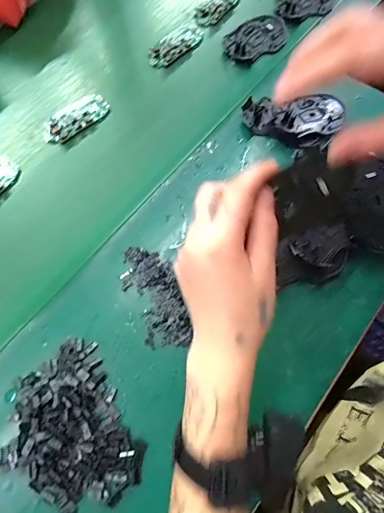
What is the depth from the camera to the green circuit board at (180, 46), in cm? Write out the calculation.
Edge pixels: (149, 63), (201, 28)
Actual size parallel to the image plane ≈ 9.8 cm
Apparent size = √((201 − 149)² + (63 − 28)²) = 63 px
Focal length ≈ 340 px
Depth = focal length × actual size / apparent size = 340 × 9.8 / 63 = 52.9 cm
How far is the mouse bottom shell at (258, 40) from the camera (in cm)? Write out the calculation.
Edge pixels: (224, 53), (285, 25)
Actual size parallel to the image plane ≈ 10.7 cm
Apparent size = √((285 − 224)² + (53 − 25)²) = 67 px
Depth = focal length × actual size / apparent size = 340 × 10.7 / 67 = 54.3 cm
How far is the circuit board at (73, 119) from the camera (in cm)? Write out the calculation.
Edge pixels: (43, 138), (105, 100)
Actual size parallel to the image plane ≈ 10.3 cm
Apparent size = √((105 − 43)² + (138 − 100)²) = 73 px
Depth = focal length × actual size / apparent size = 340 × 10.3 / 73 = 48.0 cm
